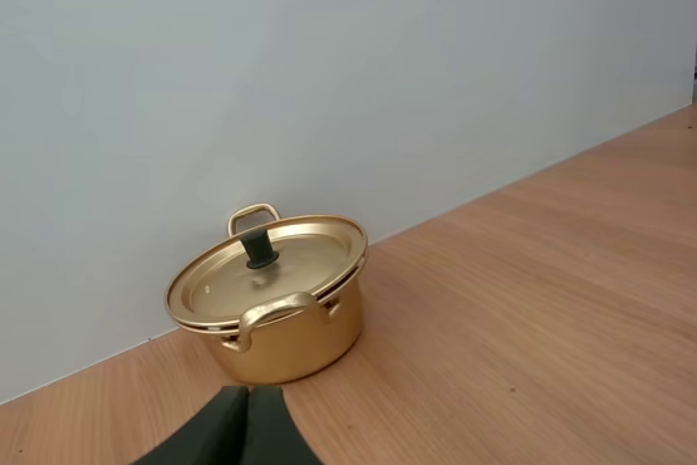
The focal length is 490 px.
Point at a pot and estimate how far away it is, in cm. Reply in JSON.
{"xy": [276, 332], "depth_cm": 33.2}
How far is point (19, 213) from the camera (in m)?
0.418
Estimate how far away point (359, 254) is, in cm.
36.3
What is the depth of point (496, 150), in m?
0.562
